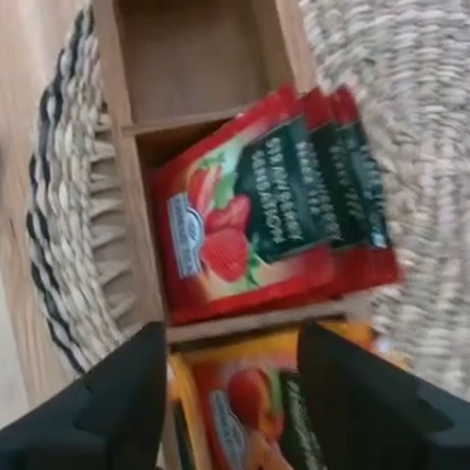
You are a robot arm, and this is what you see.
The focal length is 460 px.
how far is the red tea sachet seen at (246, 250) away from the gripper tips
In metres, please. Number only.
0.051
